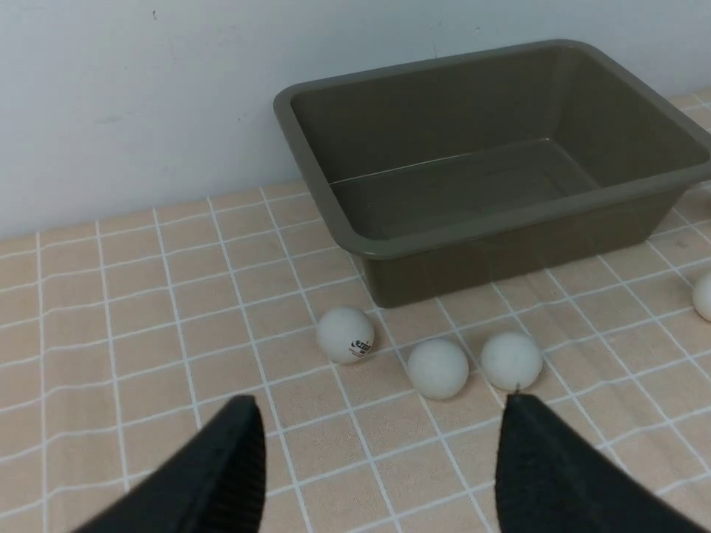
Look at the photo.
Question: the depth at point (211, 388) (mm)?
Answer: 460 millimetres from the camera.

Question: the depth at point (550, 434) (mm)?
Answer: 98 millimetres from the camera.

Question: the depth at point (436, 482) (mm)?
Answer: 405 millimetres from the camera.

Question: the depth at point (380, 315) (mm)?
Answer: 505 millimetres from the camera.

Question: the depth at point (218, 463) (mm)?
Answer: 90 millimetres from the camera.

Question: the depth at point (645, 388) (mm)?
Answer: 452 millimetres from the camera.

